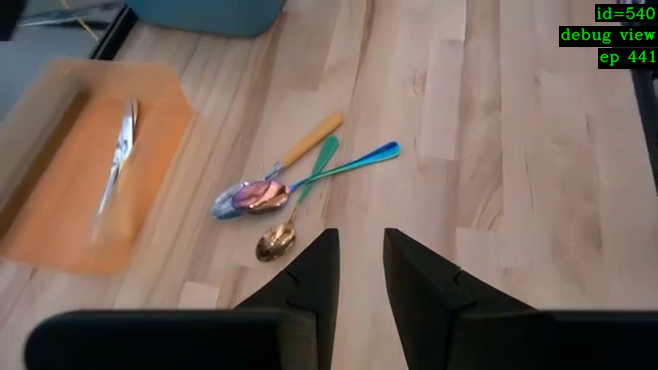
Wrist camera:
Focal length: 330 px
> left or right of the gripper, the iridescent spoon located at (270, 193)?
left
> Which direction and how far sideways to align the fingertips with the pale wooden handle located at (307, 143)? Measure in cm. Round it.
4 to the left
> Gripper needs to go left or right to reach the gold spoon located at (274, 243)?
left
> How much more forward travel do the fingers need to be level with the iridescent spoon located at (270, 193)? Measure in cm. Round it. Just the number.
25
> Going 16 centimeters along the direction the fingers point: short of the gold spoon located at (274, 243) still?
yes
